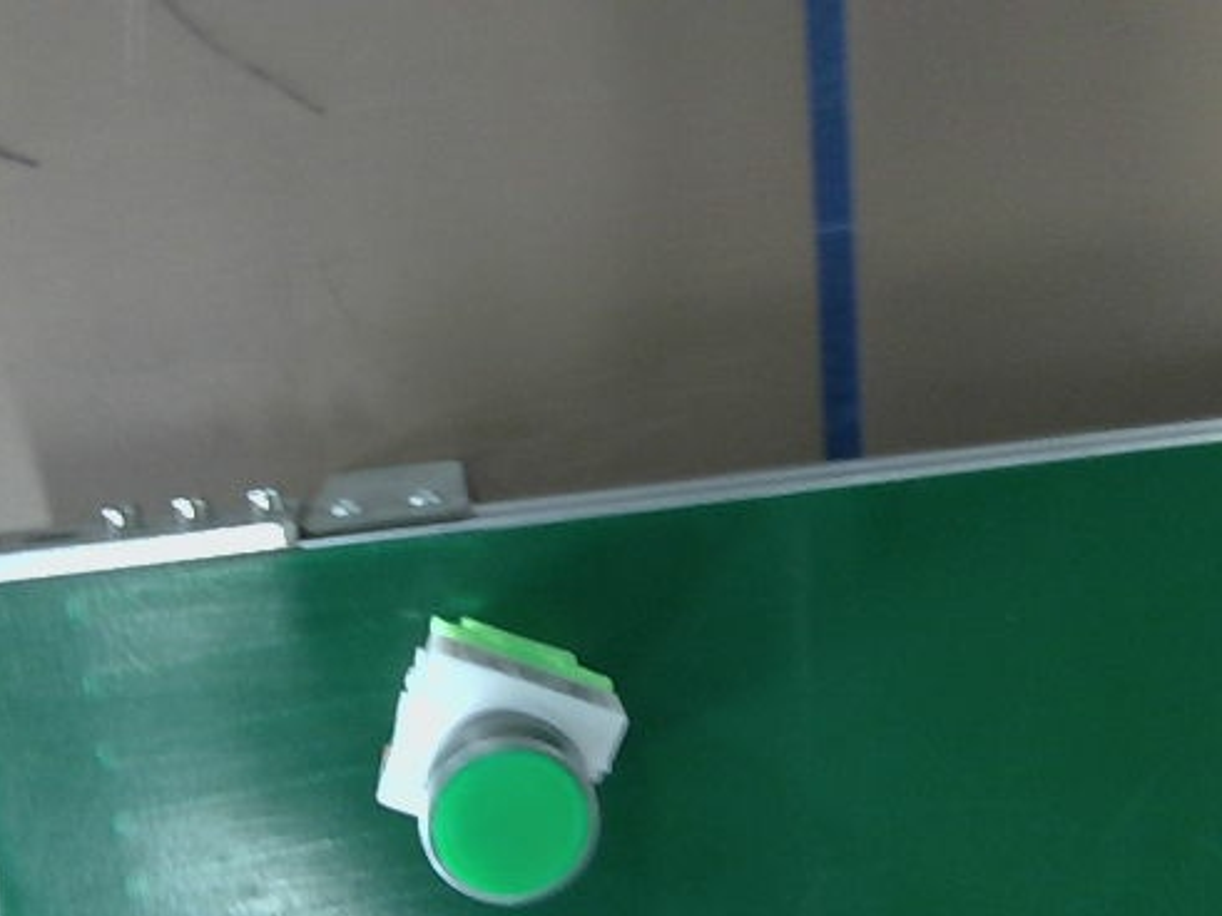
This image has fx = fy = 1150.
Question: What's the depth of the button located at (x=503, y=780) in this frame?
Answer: 0.205m.

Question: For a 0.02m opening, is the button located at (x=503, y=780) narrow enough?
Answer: No

